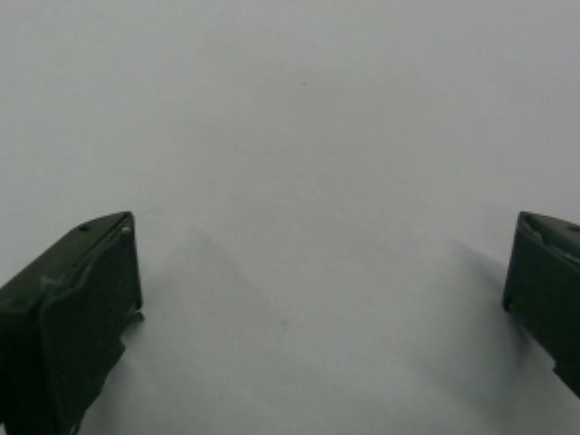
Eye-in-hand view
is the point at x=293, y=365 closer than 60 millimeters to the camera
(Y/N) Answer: N
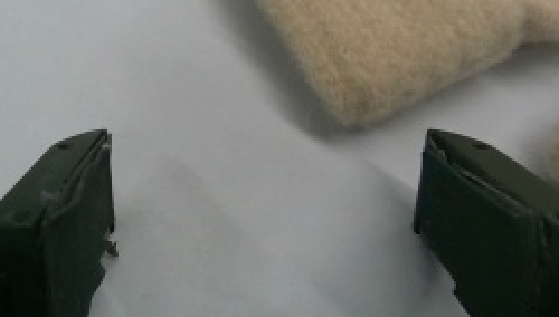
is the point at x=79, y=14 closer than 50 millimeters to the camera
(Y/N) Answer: N
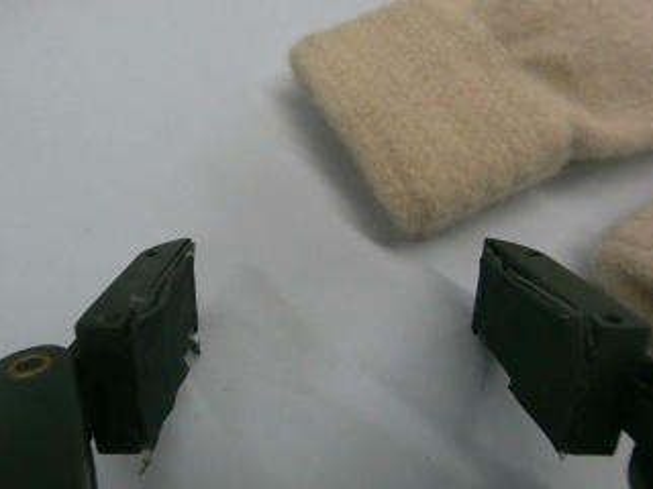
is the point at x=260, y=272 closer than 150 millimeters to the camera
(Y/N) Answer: Y
